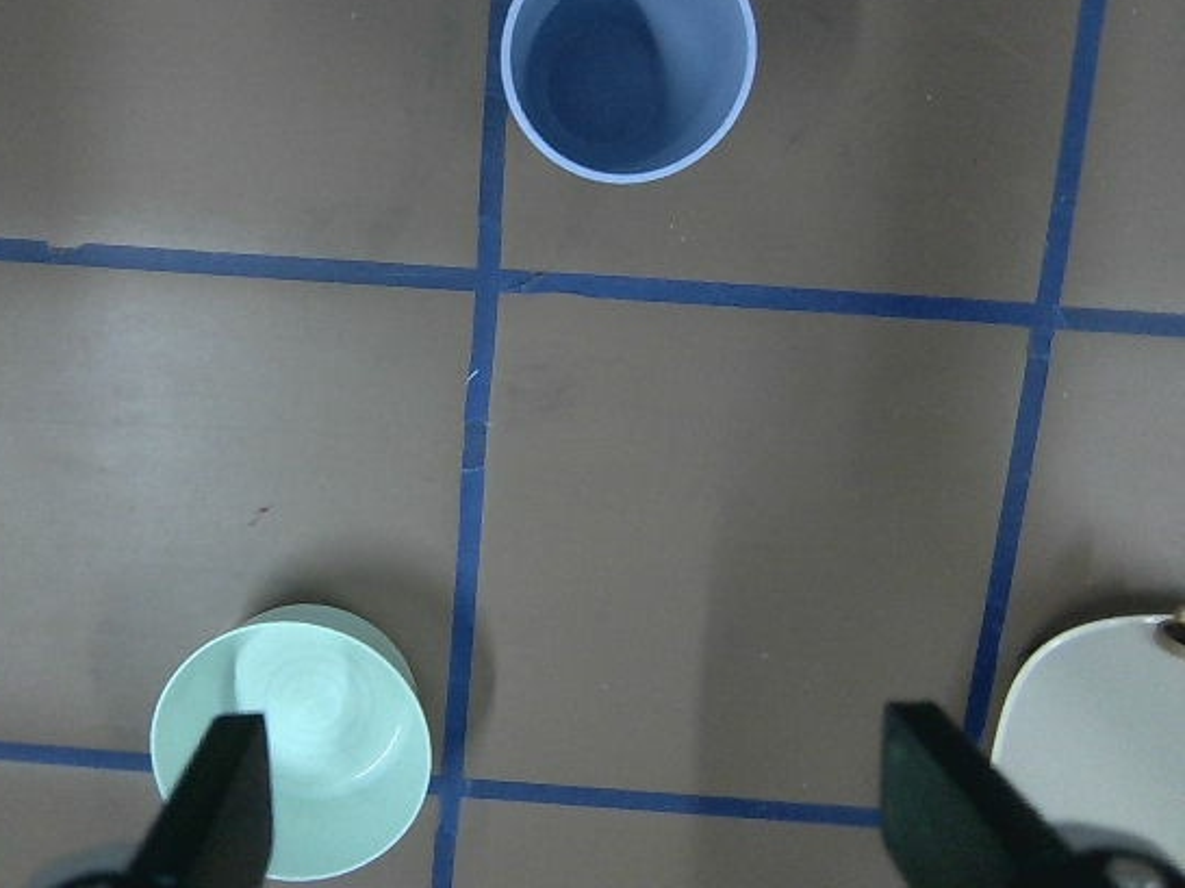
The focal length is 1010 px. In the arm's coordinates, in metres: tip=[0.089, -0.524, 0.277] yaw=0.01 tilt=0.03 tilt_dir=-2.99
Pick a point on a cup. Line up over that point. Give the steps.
Cup: at (628, 42)
Where the gripper would land: (545, 423)
Gap right in the image ≈ 0.037 m
Gap up in the image ≈ 0.158 m
Image right, in the arm's axes = (cos(yaw), sin(yaw)) = (cos(0.01), sin(0.01)) = (1.000, 0.010)
Image up, in the arm's axes = (-sin(yaw), cos(yaw)) = (-0.010, 1.000)
Move = gap right * image right + gap up * image up = 0.037 * (1.000, 0.010) + 0.158 * (-0.010, 1.000) = (0.035, 0.158) m
Goal = tip + move = (0.089, -0.524) + (0.035, 0.158) = (0.124, -0.366) m
Distance to move = sqrt(0.035^2 + 0.158^2) = 0.162 m
Already lined up (within 0.02 m)? 0.162 >= 0.02, so no
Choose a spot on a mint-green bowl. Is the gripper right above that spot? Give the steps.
Mint-green bowl: at (328, 682)
Where the gripper would land: (545, 423)
Gap right in the image ≈ -0.102 m
Gap up in the image ≈ -0.121 m
Image right, in the arm's axes = (cos(yaw), sin(yaw)) = (cos(0.01), sin(0.01)) = (1.000, 0.010)
Image up, in the arm's axes = (-sin(yaw), cos(yaw)) = (-0.010, 1.000)
Move = gap right * image right + gap up * image up = -0.102 * (1.000, 0.010) + (-0.121) * (-0.010, 1.000) = (-0.101, -0.122) m
Goal = tip + move = (0.089, -0.524) + (-0.101, -0.122) = (-0.012, -0.646) m
Distance to move = sqrt((-0.101)^2 + (-0.122)^2) = 0.158 m
Lined up (within 0.02 m)? 0.158 >= 0.02, so no
